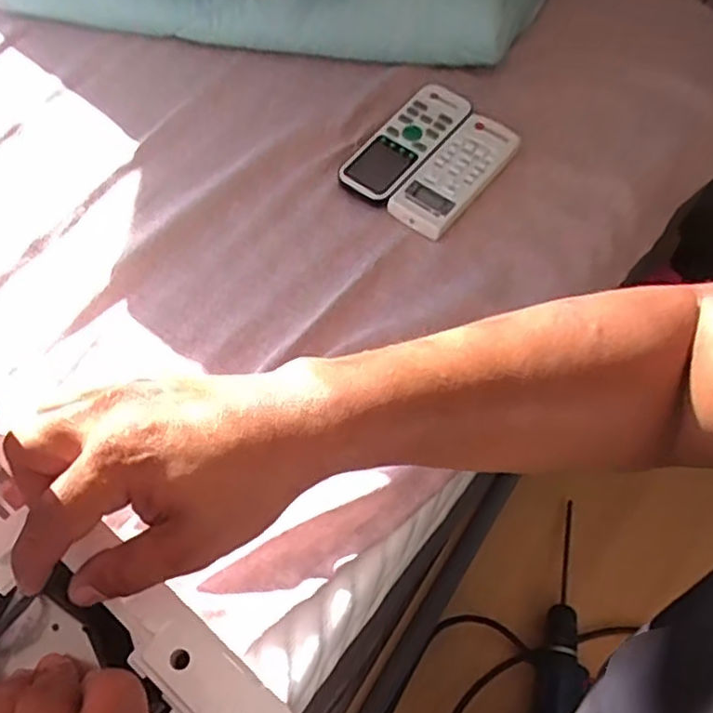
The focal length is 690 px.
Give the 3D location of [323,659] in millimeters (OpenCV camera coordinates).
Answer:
(-23, 218, 466)

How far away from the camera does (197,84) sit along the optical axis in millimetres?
702

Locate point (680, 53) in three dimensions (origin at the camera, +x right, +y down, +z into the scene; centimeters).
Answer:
(33.0, -30.4, 81.6)

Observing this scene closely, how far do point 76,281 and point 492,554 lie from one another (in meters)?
0.694

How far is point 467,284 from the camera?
613 mm

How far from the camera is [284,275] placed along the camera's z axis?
2.019 feet

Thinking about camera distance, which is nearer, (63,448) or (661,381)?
(63,448)

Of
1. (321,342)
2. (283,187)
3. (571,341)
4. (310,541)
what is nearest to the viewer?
(571,341)

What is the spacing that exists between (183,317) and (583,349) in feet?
1.148

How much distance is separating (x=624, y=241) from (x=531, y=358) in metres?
0.369

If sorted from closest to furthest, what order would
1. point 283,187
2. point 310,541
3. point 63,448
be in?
1. point 63,448
2. point 310,541
3. point 283,187

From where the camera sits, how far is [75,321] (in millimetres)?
573

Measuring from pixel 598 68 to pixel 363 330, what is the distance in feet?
1.191

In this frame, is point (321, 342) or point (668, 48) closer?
point (321, 342)

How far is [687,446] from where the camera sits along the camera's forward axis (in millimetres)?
388

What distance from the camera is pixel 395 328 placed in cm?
59.1

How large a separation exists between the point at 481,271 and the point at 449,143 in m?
0.133

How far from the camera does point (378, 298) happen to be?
60.3 centimetres

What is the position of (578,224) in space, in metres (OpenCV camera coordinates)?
(0.192, -0.110, 0.659)

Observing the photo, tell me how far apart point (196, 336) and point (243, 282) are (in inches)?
2.62

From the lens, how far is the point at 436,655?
943mm

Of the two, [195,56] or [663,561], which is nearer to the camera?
[195,56]

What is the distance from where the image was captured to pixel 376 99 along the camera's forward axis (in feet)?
2.362
